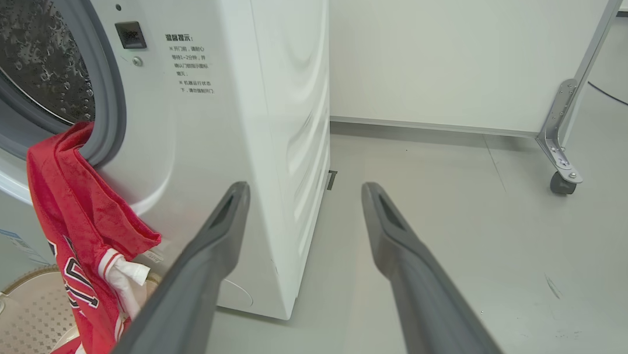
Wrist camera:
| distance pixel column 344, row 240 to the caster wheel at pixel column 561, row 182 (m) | 0.557 |
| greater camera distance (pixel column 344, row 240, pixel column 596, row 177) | pixel column 596, row 177 |
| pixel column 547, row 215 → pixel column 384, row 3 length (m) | 0.637 |
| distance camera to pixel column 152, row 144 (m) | 0.304 |
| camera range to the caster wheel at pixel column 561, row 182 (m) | 0.731 |
